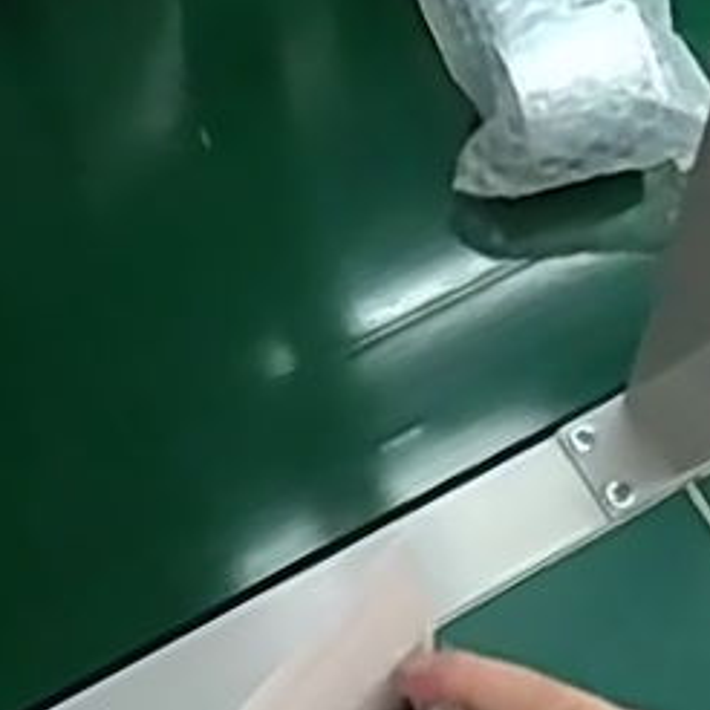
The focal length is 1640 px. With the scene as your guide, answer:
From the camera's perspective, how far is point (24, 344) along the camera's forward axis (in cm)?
87.3

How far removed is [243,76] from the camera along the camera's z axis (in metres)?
0.880

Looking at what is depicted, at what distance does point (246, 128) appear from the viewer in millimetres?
904

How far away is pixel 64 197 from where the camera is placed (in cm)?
86.2

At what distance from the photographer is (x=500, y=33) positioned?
24.58 inches

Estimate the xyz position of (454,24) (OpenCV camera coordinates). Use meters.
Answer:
(0.040, -0.131, 0.644)

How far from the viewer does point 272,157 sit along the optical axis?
92.7 cm

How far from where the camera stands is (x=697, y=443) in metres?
0.597

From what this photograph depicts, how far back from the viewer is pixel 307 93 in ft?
2.997

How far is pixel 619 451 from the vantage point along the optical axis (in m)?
0.603

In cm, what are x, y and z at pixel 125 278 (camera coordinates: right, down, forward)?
(-12.5, -4.2, 90.4)

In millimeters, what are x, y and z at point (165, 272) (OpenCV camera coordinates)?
(-105, -46, 921)
